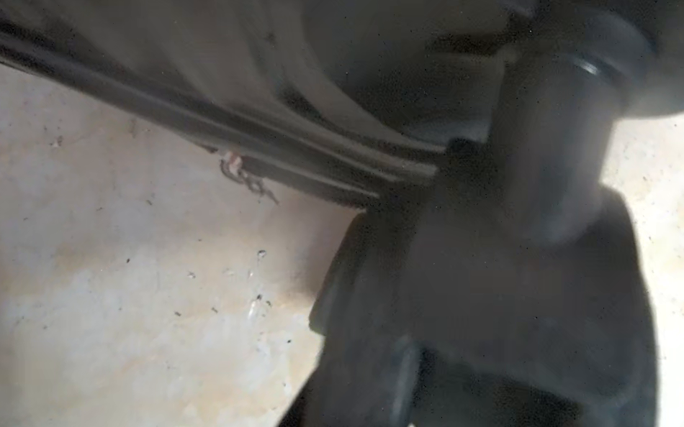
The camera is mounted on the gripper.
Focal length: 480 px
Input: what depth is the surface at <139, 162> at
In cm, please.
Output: 26 cm
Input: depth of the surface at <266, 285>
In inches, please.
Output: 10 in
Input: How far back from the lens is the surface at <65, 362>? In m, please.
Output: 0.25 m
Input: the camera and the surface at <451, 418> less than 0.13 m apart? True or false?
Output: True
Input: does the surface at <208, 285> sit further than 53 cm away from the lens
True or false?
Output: False
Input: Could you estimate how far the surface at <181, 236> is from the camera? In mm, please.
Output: 256 mm
